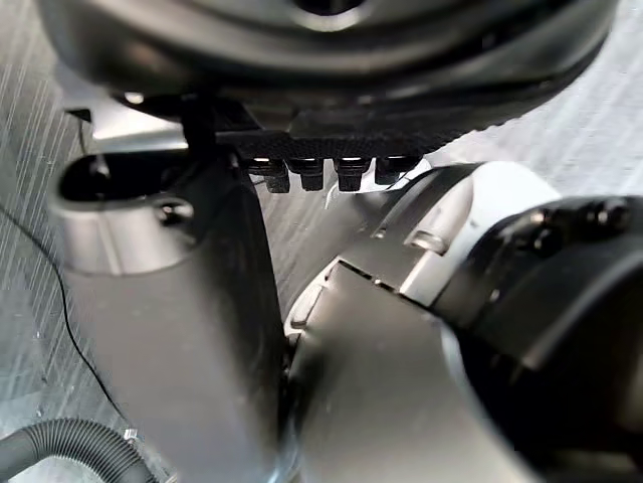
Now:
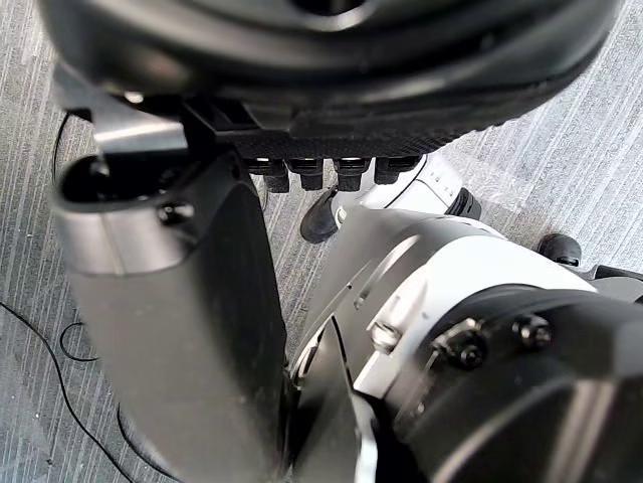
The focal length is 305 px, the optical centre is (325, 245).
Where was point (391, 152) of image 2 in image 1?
on the gripper
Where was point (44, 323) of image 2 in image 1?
[55, 251]
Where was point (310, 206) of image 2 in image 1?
hidden
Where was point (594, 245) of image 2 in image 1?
hidden
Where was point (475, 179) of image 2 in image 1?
hidden
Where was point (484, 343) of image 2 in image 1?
moved
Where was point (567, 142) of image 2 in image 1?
[591, 141]
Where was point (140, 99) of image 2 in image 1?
on the gripper
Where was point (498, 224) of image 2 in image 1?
hidden
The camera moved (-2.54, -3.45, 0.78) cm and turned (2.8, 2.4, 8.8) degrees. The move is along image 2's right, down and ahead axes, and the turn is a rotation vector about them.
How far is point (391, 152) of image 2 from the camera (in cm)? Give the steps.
Same point in image 1: it moves with the camera, so can't triangulate
Depth ≈ 9.7 cm
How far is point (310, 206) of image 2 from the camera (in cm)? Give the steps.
Same point in image 1: hidden, so can't triangulate
Depth ≈ 60.2 cm
